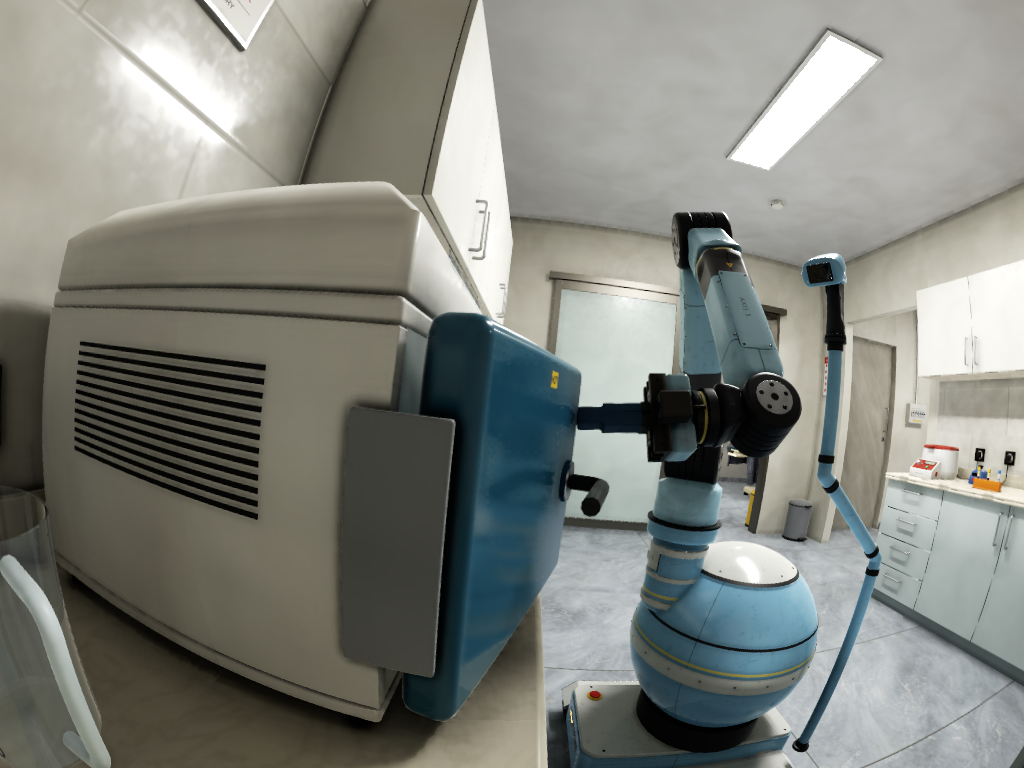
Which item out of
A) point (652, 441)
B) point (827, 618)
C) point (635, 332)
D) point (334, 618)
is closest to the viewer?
point (334, 618)

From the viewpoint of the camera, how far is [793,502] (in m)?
3.32

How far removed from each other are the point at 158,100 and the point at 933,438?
3.90 meters

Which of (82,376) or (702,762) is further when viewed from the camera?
(702,762)

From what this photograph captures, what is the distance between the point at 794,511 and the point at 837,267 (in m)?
3.60

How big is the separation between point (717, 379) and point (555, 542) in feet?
1.84

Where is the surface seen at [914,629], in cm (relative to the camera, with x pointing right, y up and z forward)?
(228.7, -139.5, 136.2)

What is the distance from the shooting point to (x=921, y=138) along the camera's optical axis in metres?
1.27

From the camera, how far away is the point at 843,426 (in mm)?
3141

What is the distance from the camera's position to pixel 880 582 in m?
1.80

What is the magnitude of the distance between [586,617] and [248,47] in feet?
8.01

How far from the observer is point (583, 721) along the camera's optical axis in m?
0.92

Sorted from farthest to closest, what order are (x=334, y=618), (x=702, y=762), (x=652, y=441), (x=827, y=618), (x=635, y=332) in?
(x=635, y=332), (x=827, y=618), (x=702, y=762), (x=652, y=441), (x=334, y=618)

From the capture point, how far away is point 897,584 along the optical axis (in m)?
1.65

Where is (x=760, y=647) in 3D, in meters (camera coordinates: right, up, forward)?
(0.541, -0.574, 0.700)

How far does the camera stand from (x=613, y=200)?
311.4 centimetres

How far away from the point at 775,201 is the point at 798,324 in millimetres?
1587

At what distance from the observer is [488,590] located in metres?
0.26

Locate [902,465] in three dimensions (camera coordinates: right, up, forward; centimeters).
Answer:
(453.1, -94.6, 344.5)

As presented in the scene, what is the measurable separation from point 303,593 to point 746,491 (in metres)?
6.41

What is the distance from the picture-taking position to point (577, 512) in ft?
11.71

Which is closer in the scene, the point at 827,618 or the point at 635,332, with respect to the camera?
the point at 827,618

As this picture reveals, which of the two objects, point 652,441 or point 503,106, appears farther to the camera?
point 503,106
